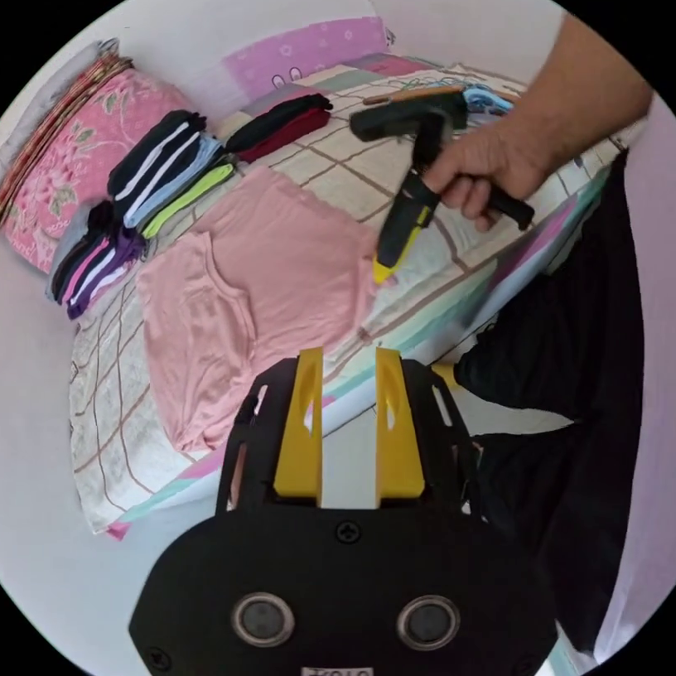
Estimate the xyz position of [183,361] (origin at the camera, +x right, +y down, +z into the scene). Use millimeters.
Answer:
(-276, 38, 362)

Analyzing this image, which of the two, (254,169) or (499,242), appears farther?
(254,169)

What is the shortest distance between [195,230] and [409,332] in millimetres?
596

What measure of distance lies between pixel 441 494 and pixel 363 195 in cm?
46.4

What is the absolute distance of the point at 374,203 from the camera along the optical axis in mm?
379

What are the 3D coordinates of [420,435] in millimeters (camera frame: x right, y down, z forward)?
(29, 33, 74)

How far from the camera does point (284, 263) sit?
380 mm

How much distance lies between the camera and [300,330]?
32.8cm

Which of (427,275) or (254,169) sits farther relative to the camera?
(254,169)

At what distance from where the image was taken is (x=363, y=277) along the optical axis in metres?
0.333

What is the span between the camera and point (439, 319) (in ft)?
1.288

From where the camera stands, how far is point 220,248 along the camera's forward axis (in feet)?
1.479

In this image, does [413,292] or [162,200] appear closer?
[413,292]

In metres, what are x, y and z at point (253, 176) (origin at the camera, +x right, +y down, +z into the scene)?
(-0.235, -0.455, 0.544)

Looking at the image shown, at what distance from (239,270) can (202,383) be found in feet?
0.700

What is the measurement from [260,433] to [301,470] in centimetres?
2.1

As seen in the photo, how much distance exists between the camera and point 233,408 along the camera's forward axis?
0.327 m

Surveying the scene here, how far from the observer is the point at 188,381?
34.5 cm

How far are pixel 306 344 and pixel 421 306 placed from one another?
7.05 inches

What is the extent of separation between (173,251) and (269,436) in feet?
2.091

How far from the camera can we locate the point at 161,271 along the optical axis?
0.481 metres
